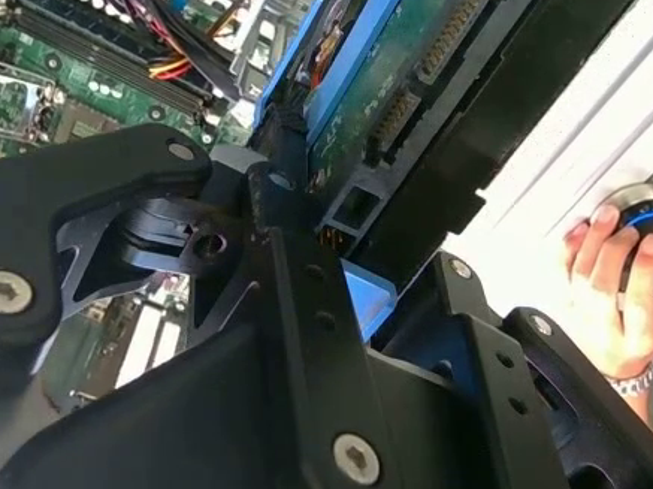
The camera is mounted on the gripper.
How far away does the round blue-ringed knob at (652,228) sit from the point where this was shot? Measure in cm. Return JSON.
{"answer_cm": 44.1}
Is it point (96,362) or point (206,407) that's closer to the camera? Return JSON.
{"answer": "point (206,407)"}
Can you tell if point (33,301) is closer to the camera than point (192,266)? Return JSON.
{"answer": true}
